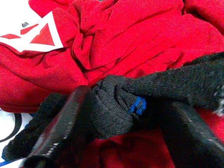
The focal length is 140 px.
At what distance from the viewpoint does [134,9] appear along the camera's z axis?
0.116 m

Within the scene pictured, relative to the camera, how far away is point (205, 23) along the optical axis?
12.3 centimetres

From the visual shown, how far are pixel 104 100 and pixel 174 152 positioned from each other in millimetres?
50

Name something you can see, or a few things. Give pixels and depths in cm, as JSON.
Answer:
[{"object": "black knitted cloth", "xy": [115, 102], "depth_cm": 9.7}]

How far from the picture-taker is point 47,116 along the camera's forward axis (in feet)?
0.332

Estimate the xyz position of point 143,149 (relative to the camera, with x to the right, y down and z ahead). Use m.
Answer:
(0.022, 0.046, 0.097)

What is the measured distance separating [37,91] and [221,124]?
13.1 centimetres

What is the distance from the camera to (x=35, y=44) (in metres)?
0.122

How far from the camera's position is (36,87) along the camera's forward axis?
0.122m

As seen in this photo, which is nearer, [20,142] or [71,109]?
[71,109]

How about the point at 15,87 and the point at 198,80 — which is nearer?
the point at 198,80

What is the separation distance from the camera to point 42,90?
124 mm

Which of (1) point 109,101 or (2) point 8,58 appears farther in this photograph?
(2) point 8,58

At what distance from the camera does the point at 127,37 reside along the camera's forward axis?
0.117 meters

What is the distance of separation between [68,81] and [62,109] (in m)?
0.054

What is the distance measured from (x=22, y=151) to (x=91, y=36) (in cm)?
9.8

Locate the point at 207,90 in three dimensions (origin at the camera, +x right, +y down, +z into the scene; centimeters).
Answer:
(5.0, 0.5, 7.3)

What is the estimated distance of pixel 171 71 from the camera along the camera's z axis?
0.084 metres
